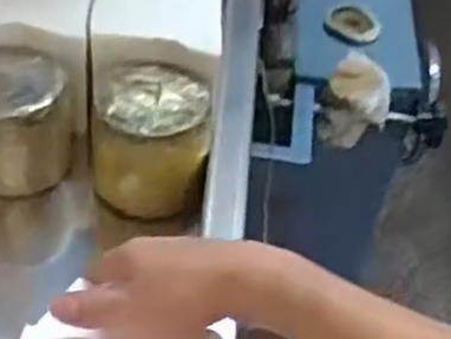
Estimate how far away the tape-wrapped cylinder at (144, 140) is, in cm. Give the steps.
Edge pixels: (151, 62), (151, 220)
Real span: about 13.2 cm
Apparent span = 220 - 62 = 158 px
Focal length: about 840 px
Distance from the camera = focal length * real span / apparent span = 840 * 13.2 / 158 = 70.2 cm
